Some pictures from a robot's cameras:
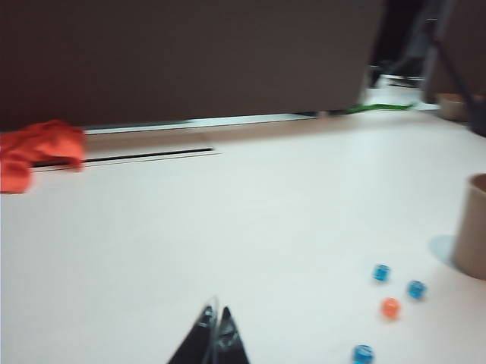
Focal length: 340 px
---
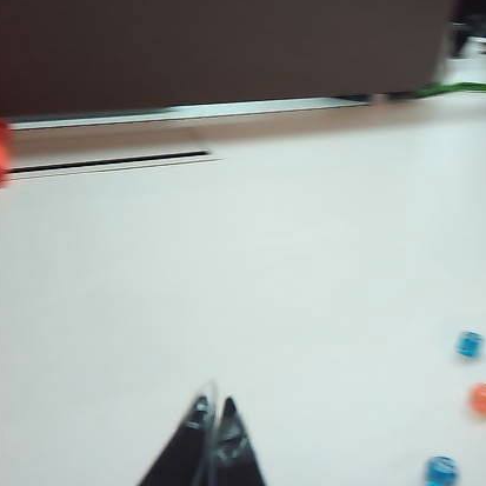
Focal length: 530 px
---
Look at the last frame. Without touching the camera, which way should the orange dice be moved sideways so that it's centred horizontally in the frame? left
